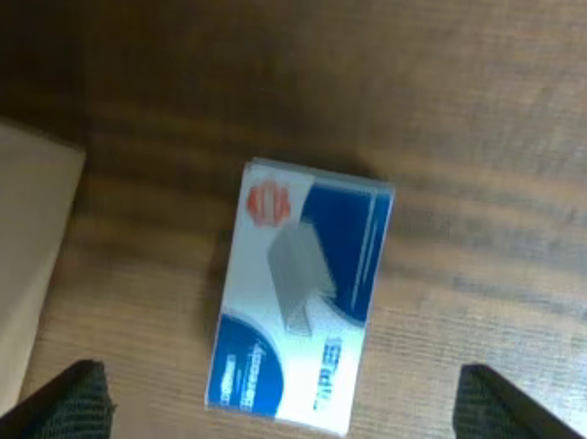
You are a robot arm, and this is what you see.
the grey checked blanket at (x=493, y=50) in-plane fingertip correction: Not visible
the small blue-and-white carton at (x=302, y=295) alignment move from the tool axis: 0.4cm right; 0.0cm up
